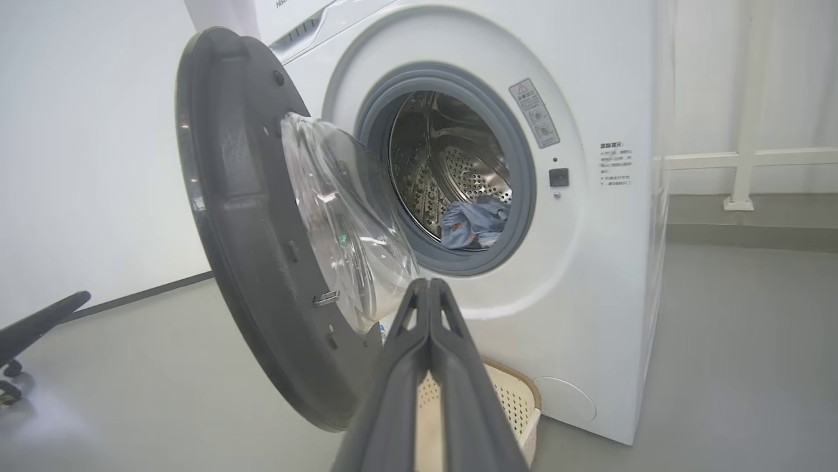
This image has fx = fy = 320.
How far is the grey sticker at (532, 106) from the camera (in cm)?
37.0
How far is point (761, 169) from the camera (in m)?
0.973
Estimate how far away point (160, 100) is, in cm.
147.7
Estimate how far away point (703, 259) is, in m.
0.917
